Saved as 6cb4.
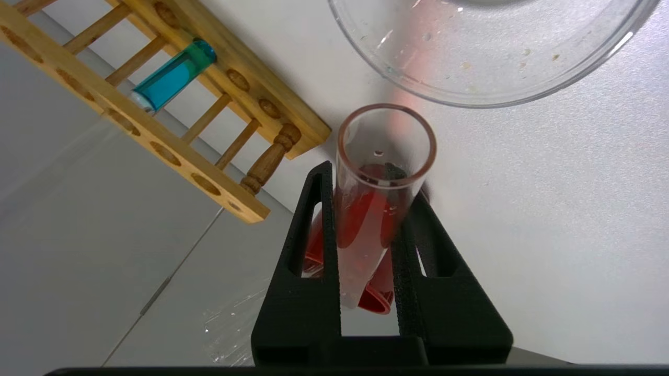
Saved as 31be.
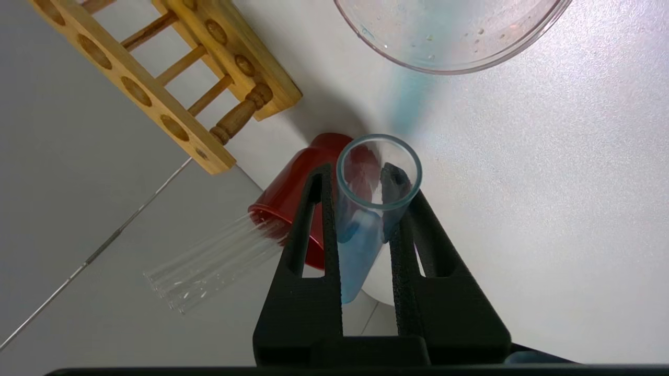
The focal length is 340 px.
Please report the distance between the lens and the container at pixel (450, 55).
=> Roughly 13.9 cm.
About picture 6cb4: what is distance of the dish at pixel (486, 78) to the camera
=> Roughly 12.2 cm.
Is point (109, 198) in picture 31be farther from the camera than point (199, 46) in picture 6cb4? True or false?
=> True.
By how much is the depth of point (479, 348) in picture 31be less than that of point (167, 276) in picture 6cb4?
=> 31.2 cm.
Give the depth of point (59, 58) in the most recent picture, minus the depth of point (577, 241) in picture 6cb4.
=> 13.0 cm.
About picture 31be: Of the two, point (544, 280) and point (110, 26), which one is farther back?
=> Point (110, 26).
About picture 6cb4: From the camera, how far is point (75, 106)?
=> Roughly 35.3 cm.
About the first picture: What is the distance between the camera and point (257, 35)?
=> Roughly 21.2 cm.
